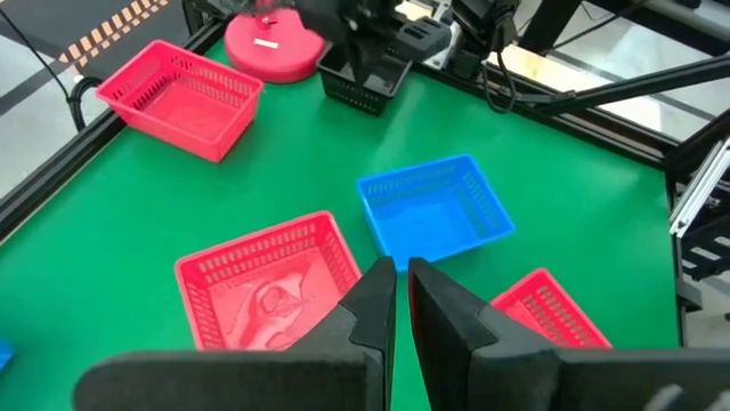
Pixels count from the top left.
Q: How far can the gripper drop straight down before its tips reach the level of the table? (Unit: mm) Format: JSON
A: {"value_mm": 289}
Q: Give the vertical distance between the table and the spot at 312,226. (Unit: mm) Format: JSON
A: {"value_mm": 42}
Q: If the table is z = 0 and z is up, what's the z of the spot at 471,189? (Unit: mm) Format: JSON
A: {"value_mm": 35}
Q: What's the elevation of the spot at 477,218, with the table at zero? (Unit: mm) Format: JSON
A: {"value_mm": 19}
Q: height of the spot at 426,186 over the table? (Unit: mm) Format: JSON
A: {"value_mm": 17}
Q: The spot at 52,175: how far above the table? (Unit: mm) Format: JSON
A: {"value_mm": 17}
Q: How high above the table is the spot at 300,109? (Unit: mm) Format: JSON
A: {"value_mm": 0}
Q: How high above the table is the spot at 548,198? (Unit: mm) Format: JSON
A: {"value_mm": 0}
